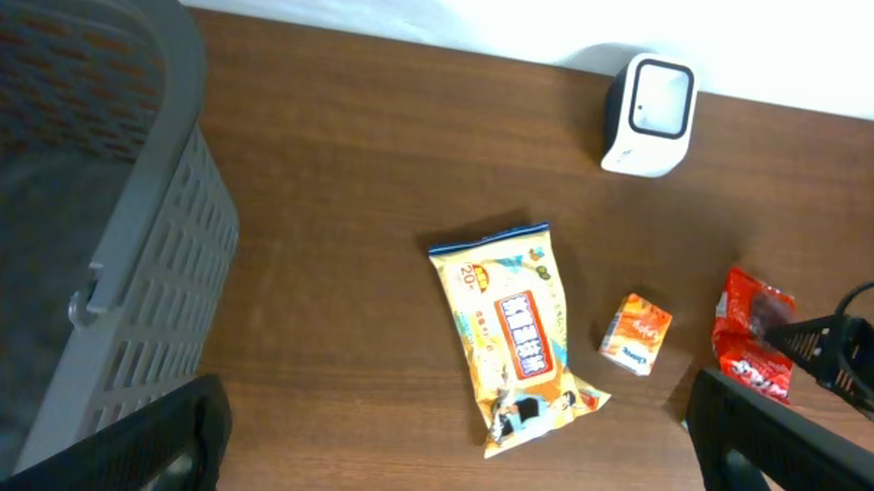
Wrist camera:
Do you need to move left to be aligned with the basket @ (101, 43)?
Yep
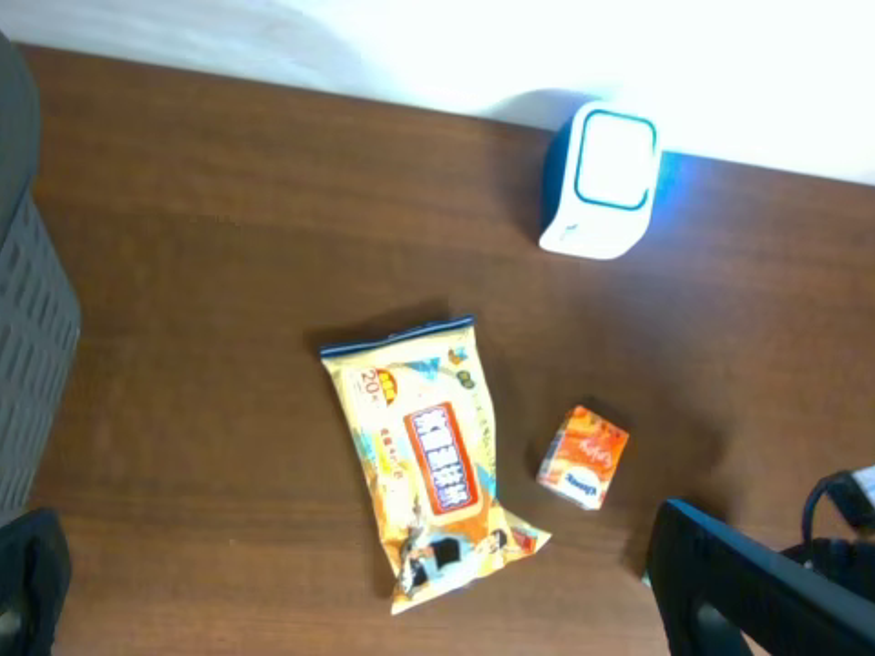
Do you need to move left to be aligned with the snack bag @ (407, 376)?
Nope
